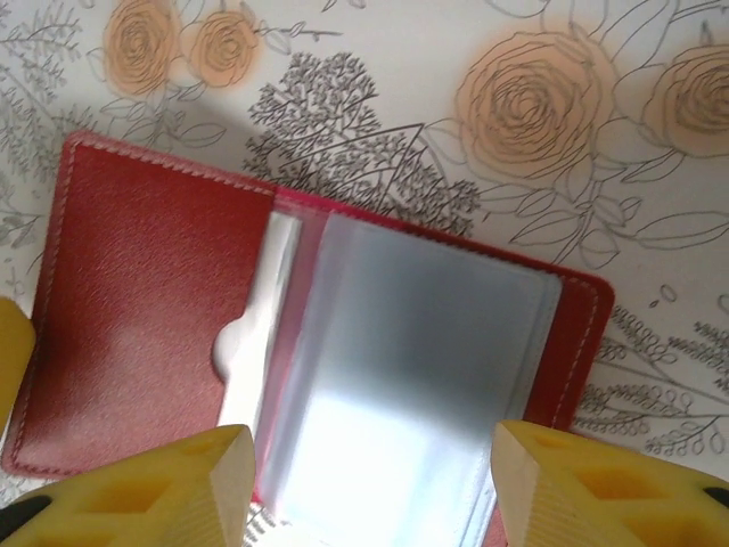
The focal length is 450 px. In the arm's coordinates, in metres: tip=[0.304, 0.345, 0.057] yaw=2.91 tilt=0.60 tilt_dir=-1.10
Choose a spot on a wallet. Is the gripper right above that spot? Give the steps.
Wallet: at (418, 336)
Spot straight below the gripper: (417, 403)
Error right in the image ≈ 0.000 m
Error up in the image ≈ 0.017 m
Image right, in the arm's axes = (cos(yaw), sin(yaw)) = (cos(2.91), sin(2.91)) = (-0.973, 0.230)
Image up, in the arm's axes = (-sin(yaw), cos(yaw)) = (-0.230, -0.973)
Move = error right × image right + error up × image up = 0.000 × (-0.973, 0.230) + 0.017 × (-0.230, -0.973) = (-0.004, -0.017) m
New position = tip + move = (0.304, 0.345) + (-0.004, -0.017) = (0.300, 0.328) m
Length of the move = √((-0.004)² + (-0.017)²) = 0.017 m
Lined up (within 0.02 m)? 0.017 < 0.02, so yes
